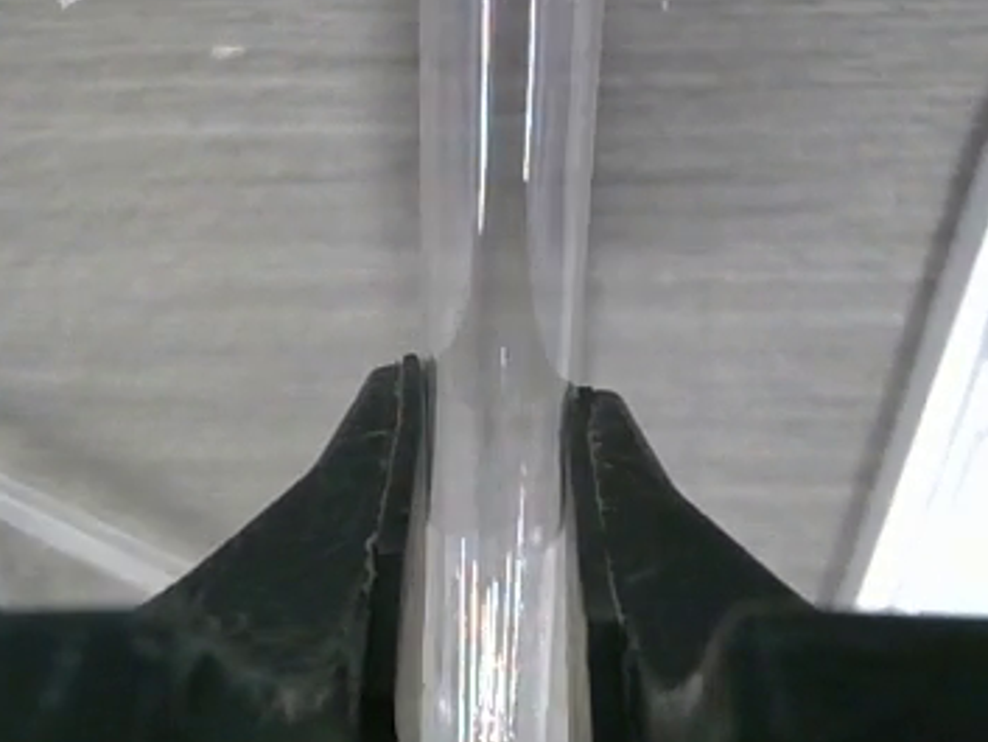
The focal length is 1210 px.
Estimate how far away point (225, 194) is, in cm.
17.3
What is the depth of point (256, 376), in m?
0.187
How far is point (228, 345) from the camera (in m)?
0.185
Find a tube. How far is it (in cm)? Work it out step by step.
Pixel: (494, 337)
Edge pixels: (423, 211), (585, 215)
Size in the image = √((585 - 423)² + (215 - 211)²) = 162 px
Physical size ≈ 2.3 cm
Depth = focal length × physical size / size in the image = 1210 × 2.3 / 162 = 17.2 cm
